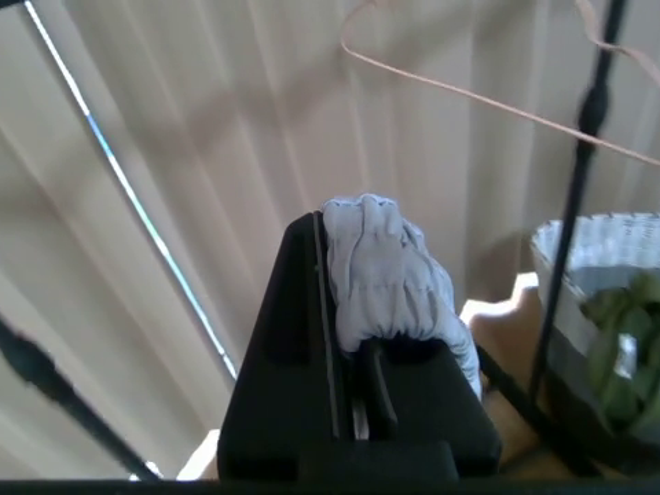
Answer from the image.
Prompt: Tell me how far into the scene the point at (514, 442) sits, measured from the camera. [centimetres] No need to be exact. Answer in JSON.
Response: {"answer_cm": 104}

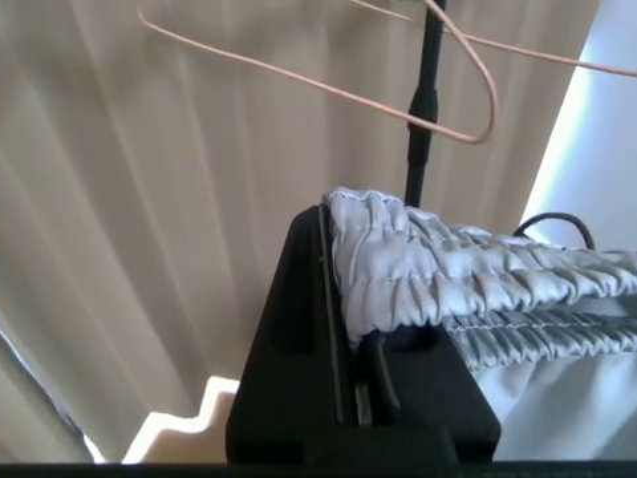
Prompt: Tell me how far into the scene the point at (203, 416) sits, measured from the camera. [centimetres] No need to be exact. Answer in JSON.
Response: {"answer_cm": 103}

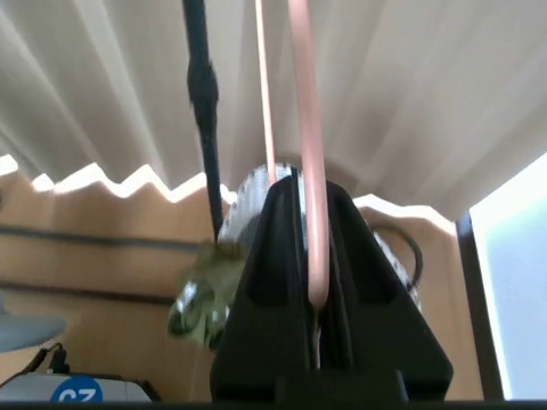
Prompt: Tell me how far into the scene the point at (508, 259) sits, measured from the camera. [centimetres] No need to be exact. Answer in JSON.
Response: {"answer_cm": 95}

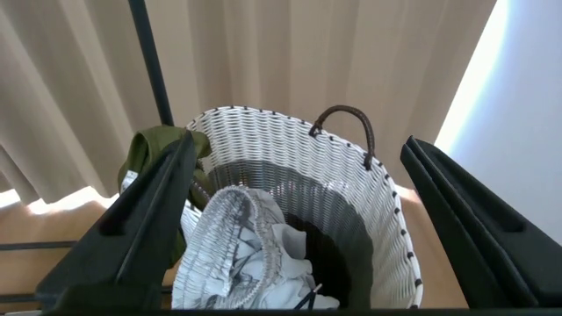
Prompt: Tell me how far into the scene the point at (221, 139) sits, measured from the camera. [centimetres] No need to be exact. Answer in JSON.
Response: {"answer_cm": 66}

